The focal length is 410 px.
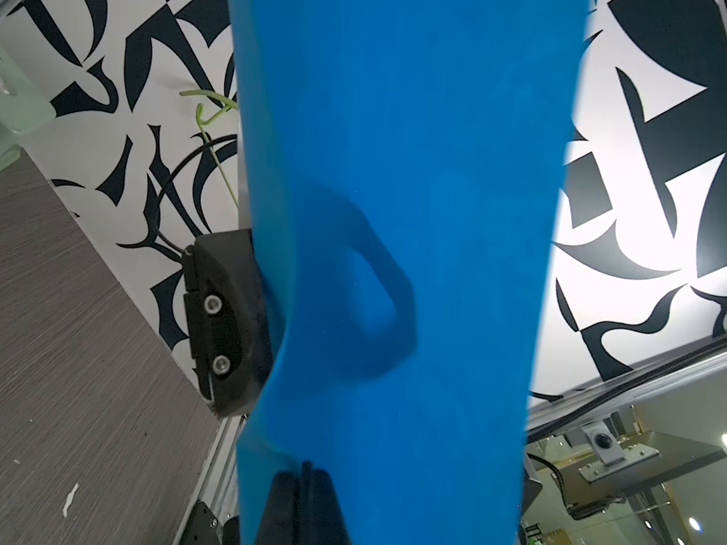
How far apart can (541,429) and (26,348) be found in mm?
806

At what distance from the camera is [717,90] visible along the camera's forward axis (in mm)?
654

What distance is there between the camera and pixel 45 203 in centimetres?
54.4

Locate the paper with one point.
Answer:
(424, 168)

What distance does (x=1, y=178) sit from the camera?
48.8 centimetres

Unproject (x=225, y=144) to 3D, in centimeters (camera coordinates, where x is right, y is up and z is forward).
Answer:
(-22.7, 19.7, 63.0)

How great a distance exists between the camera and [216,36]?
58.1 centimetres

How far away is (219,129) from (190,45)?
124 millimetres

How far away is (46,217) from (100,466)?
0.35 m

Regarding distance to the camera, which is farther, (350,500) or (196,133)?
(196,133)

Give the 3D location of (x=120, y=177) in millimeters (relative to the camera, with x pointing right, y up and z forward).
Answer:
(-418, 153, 632)

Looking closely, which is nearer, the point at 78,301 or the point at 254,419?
the point at 254,419

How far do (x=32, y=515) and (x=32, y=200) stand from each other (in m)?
0.40

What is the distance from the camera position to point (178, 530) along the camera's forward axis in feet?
1.75

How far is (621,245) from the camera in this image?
2.352 feet

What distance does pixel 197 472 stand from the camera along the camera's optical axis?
24.32 inches

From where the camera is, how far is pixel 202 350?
0.15 m

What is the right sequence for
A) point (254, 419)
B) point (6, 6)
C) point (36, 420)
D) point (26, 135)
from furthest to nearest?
1. point (6, 6)
2. point (26, 135)
3. point (36, 420)
4. point (254, 419)
